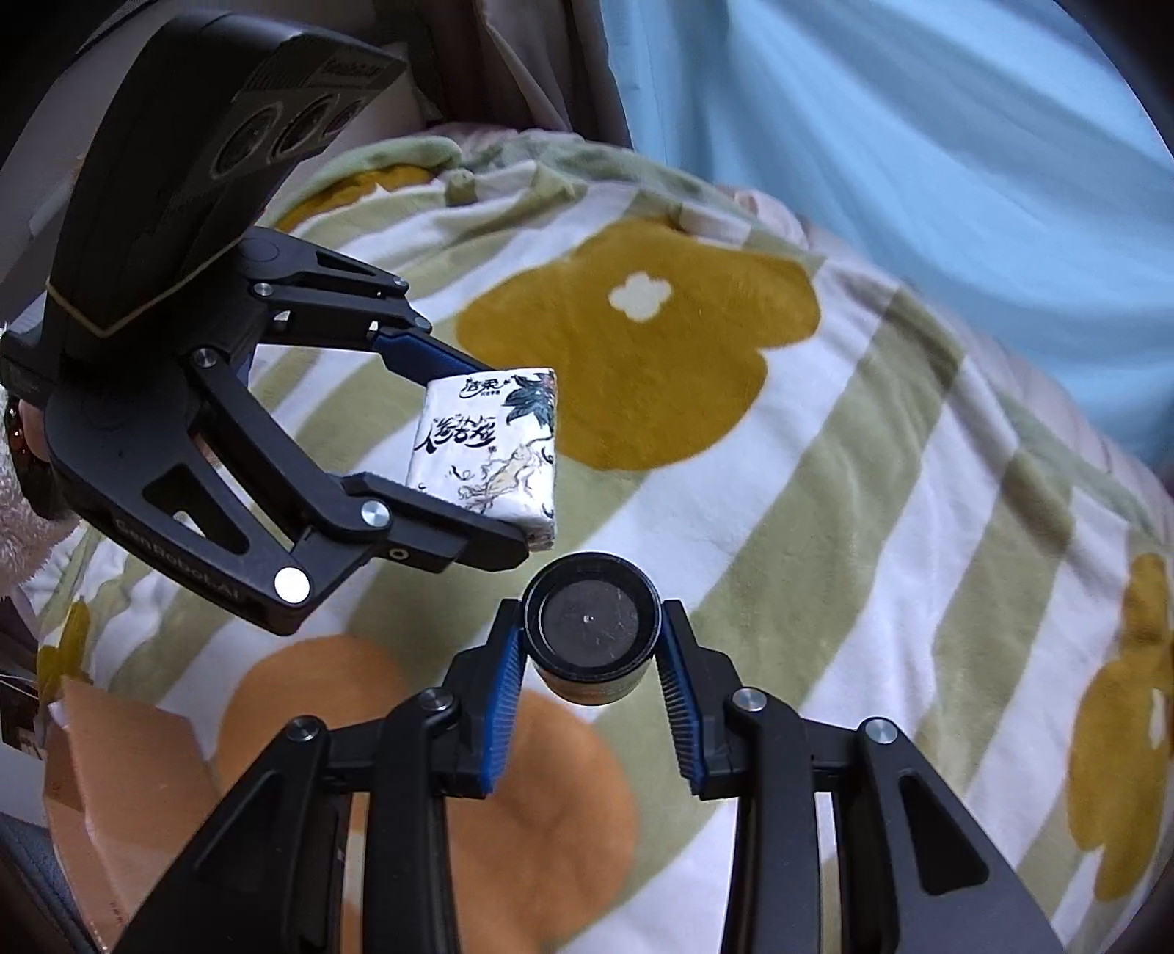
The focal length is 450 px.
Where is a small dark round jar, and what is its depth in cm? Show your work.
Location: (588, 610)
Endpoints: (523, 628), (660, 628)
Apparent span = 660 - 523 = 137 px
Physical span: about 3.3 cm
Distance = focal length * physical span / apparent span = 450 * 3.3 / 137 = 10.8 cm
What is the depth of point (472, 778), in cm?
6.3
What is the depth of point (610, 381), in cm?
29.1
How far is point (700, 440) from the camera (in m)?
0.253
